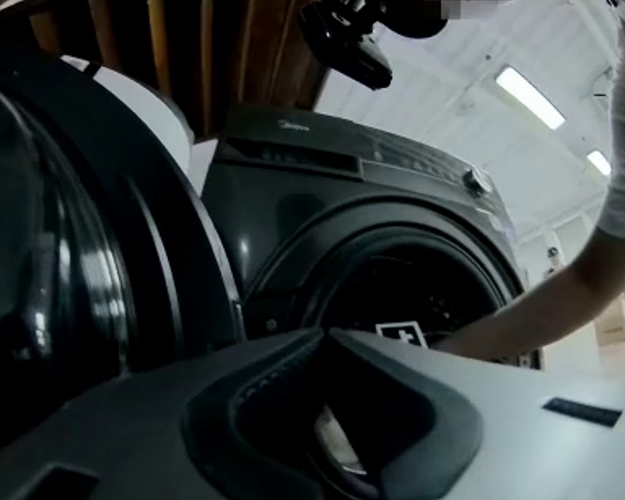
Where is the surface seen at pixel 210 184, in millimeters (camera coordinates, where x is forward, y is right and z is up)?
(270, -120, 74)

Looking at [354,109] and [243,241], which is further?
[354,109]

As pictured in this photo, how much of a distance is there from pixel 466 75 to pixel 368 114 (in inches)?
40.74

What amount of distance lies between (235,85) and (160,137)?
135.7 cm

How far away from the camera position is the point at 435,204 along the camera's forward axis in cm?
35.0

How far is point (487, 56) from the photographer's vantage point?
1.481 m

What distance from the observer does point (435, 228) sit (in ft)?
1.092

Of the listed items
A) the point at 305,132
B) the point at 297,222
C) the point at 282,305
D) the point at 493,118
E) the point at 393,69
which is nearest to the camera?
the point at 282,305

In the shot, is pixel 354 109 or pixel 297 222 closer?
pixel 297 222

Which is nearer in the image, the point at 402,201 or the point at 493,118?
the point at 402,201

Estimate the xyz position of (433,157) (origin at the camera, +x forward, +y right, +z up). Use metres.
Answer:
(0.400, 0.224, 0.166)

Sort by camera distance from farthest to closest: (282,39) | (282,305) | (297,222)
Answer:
(282,39)
(297,222)
(282,305)

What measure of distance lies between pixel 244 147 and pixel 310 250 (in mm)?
159

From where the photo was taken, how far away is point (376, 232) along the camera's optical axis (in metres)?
0.302

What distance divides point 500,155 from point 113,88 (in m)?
3.969

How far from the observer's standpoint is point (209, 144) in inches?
70.26

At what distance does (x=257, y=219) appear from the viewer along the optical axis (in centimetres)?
26.8

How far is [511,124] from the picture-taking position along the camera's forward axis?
7.139ft

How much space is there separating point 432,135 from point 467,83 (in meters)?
0.889

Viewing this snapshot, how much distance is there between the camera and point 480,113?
2.091 meters

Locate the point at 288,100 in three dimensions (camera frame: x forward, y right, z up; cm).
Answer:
(189.3, -21.4, 130.4)

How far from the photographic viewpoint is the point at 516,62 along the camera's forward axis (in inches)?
57.73

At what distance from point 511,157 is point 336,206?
3.891 meters
